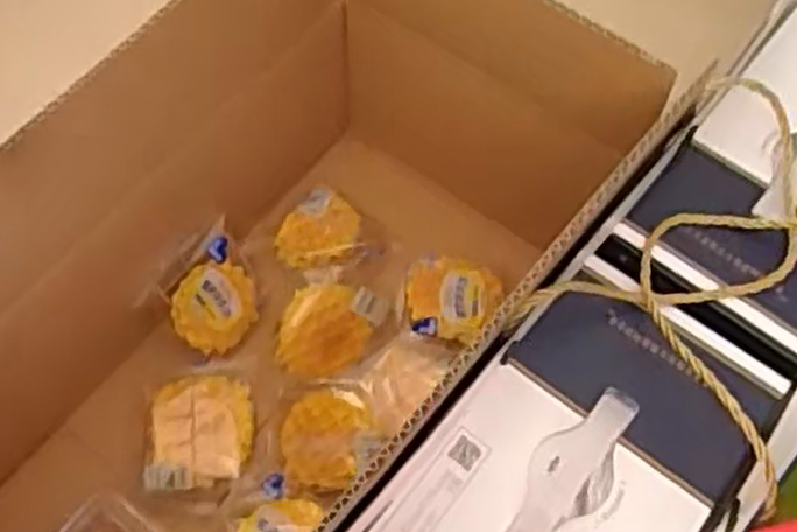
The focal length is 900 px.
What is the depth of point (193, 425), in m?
0.693
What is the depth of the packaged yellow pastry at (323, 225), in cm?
76.3
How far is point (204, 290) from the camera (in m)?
0.719
